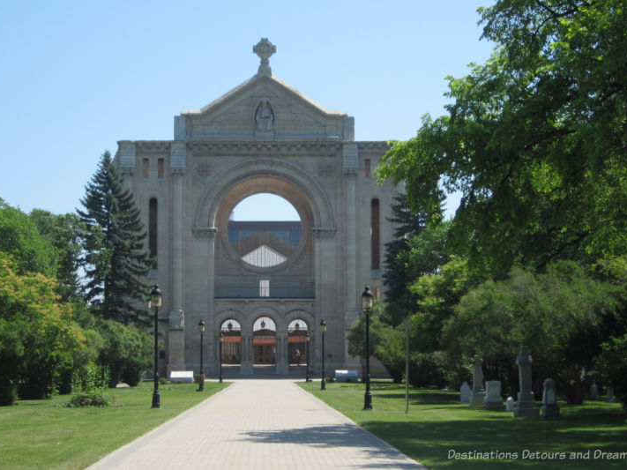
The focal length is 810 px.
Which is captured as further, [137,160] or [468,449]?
[137,160]

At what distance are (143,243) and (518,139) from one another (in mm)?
45359

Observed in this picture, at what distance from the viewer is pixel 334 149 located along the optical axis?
70.7 meters

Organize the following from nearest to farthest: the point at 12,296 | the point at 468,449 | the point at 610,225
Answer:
the point at 468,449 < the point at 610,225 < the point at 12,296

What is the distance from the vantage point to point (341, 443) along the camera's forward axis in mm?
17060

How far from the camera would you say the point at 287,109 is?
71.8m

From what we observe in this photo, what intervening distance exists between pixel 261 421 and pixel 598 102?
1247cm

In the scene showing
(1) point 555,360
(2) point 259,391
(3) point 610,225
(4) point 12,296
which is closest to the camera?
(3) point 610,225

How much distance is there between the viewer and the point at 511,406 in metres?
27.5

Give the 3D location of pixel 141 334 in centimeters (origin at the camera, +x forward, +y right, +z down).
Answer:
(5318, -1131, 656)

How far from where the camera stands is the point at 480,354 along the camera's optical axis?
30.9 meters

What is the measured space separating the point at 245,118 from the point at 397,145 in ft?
161

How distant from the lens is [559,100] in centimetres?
1871

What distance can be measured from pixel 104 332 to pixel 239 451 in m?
35.0

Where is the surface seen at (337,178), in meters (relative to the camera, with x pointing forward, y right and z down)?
(70.67, 2.07, -4.91)

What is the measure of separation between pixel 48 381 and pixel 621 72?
91.7 ft

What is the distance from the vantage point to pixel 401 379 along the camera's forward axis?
57.4 m

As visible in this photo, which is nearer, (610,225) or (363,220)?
(610,225)

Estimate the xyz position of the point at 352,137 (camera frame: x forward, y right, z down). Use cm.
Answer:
(7145, 341, -861)

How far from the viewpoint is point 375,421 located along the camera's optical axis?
22.5 m

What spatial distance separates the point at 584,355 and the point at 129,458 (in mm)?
13728

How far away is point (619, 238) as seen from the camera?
20564 mm

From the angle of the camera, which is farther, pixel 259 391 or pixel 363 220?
pixel 363 220
